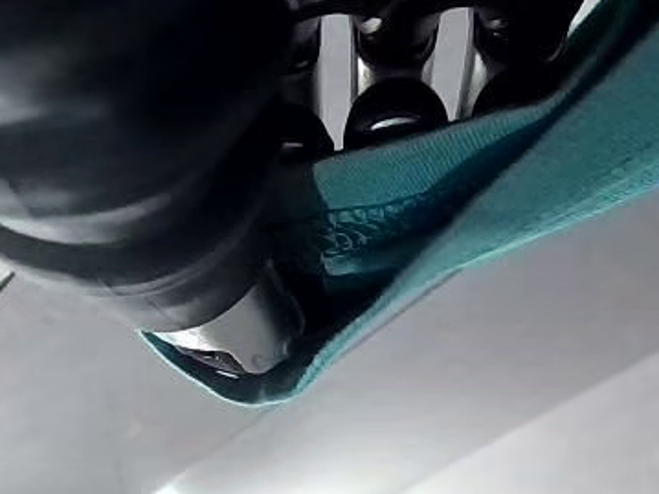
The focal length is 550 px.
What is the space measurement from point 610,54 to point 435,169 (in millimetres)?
27

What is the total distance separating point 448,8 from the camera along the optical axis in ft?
0.245

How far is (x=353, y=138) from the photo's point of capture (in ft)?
0.300

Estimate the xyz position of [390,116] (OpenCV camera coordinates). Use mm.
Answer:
(10, -21, 93)

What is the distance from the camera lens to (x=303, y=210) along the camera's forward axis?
0.292 ft

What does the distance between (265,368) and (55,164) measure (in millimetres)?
65

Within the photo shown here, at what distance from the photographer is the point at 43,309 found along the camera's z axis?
603 mm

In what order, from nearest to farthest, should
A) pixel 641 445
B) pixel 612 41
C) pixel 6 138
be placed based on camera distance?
pixel 6 138, pixel 612 41, pixel 641 445

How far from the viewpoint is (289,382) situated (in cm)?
11.5

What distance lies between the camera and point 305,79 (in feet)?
0.289

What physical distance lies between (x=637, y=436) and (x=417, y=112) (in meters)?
1.506

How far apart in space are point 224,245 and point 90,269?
0.67 inches

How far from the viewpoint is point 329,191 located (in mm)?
88

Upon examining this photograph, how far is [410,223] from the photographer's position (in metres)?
0.092

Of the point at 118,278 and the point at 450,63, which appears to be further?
the point at 450,63

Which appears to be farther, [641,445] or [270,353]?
[641,445]

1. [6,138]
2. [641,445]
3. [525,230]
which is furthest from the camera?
[641,445]

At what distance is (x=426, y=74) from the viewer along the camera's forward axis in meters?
0.105

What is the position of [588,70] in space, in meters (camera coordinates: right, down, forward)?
(0.035, -0.024, 0.080)

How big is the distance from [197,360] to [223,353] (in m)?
0.013

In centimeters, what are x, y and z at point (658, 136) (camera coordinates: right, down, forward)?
(4.7, -1.5, 8.3)

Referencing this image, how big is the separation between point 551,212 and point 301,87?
0.149ft

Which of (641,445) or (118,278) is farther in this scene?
(641,445)
